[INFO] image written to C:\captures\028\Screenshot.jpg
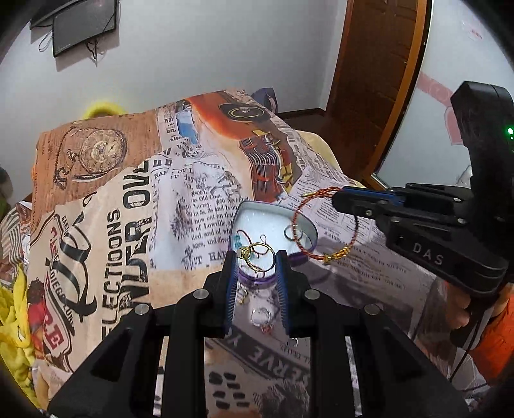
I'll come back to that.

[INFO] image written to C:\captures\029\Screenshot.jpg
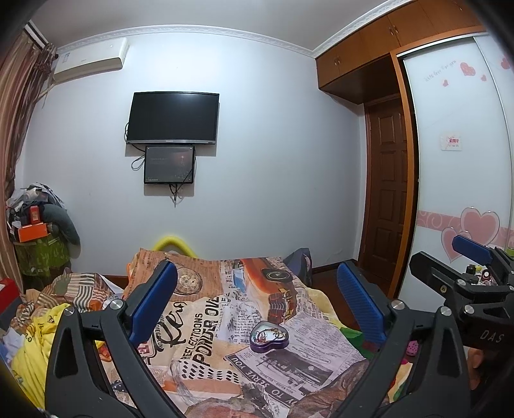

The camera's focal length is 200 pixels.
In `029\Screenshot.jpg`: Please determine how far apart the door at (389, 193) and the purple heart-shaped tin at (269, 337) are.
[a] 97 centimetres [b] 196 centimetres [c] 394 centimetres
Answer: b
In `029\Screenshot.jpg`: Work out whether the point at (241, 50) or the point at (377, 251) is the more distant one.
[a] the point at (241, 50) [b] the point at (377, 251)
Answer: b
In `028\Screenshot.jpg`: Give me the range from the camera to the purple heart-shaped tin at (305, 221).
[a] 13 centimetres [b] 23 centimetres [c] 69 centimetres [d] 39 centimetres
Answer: b
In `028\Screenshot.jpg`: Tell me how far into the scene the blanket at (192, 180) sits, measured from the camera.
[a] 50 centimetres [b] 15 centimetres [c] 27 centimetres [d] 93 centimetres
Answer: c
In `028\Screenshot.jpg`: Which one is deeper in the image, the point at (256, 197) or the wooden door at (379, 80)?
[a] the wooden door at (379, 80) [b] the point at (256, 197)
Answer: a
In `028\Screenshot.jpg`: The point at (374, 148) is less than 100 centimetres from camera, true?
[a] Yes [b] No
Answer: b
